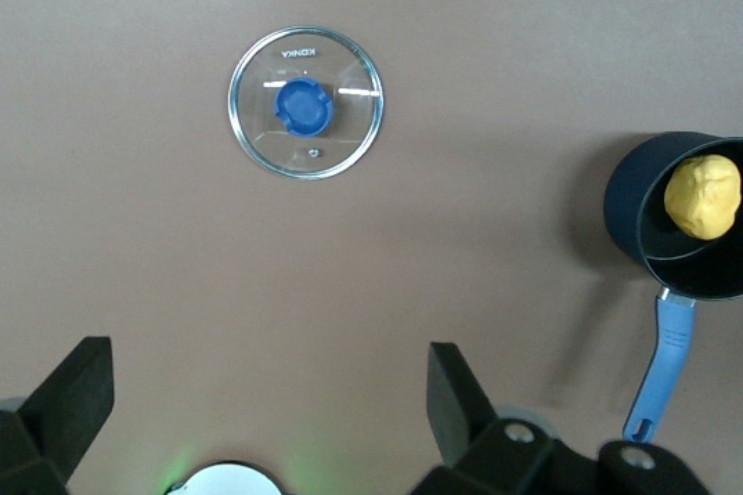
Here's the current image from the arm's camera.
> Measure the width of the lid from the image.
Close to 17.3 cm.
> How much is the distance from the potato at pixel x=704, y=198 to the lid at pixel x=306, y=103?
Around 42.5 cm, point to point.
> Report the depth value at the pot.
That's 53.1 cm.
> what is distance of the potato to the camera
I'd estimate 55.1 cm.
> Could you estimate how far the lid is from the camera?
Estimated at 55.3 cm.
